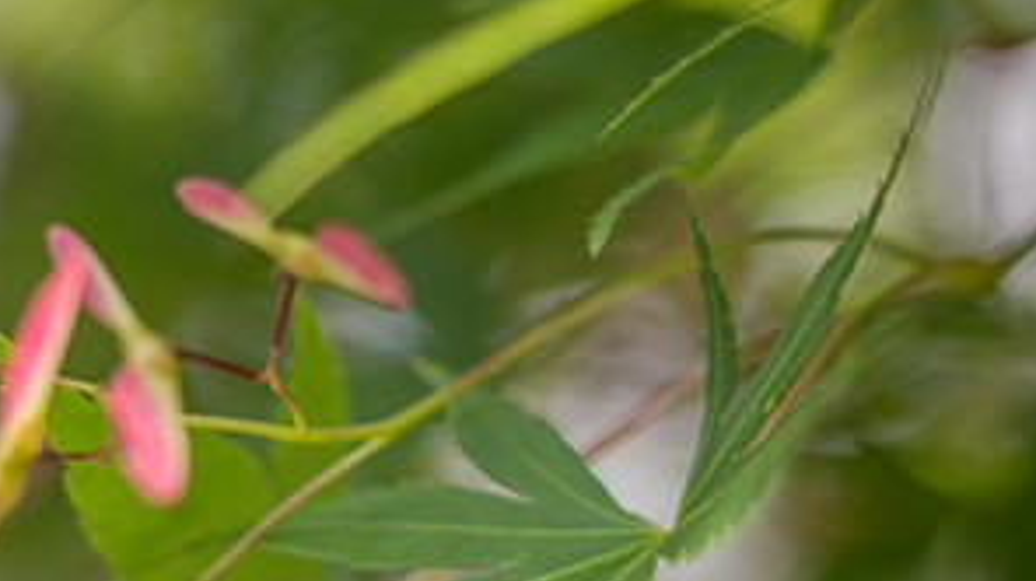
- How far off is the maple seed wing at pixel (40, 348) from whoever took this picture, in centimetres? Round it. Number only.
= 11
